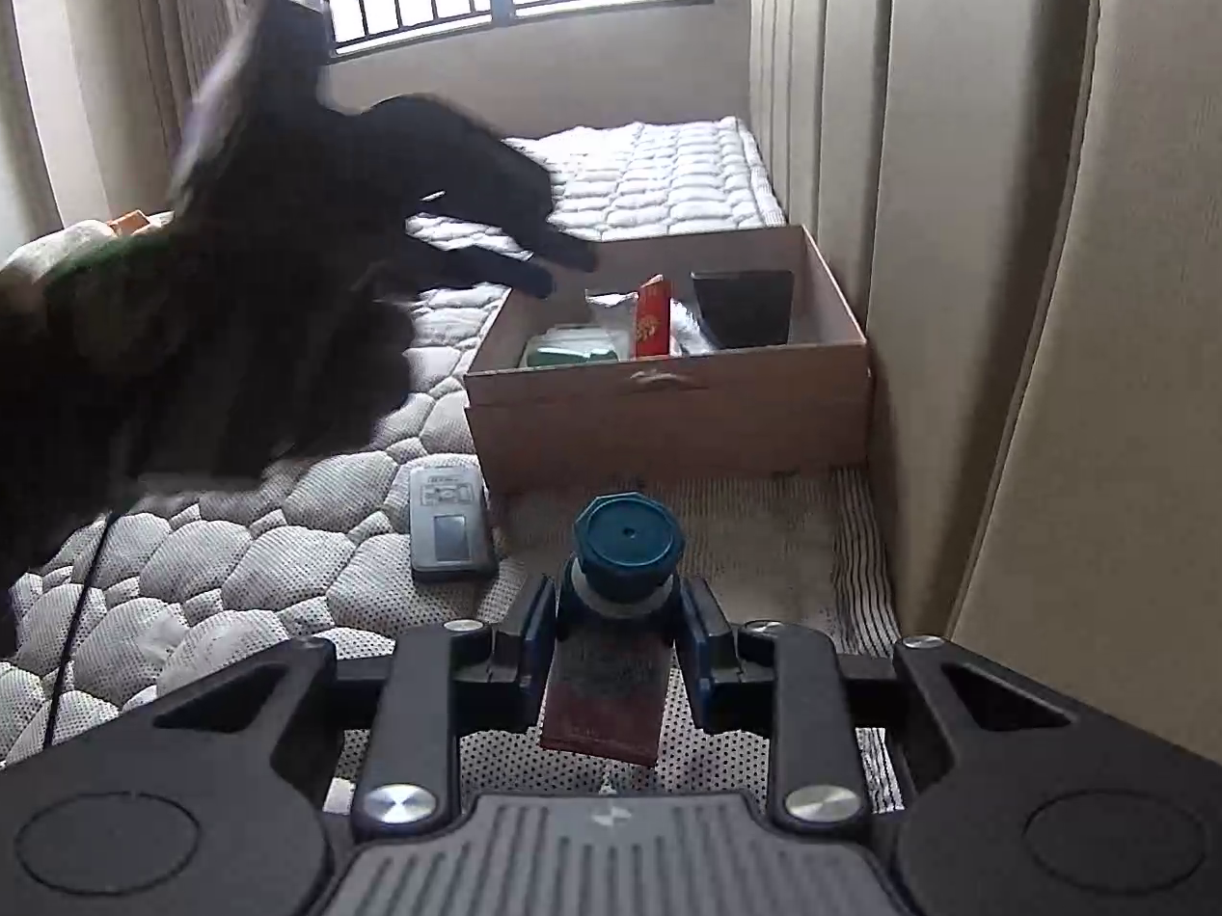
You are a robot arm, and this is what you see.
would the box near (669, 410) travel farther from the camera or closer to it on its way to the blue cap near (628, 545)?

closer

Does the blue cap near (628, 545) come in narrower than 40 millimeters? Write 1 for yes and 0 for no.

1

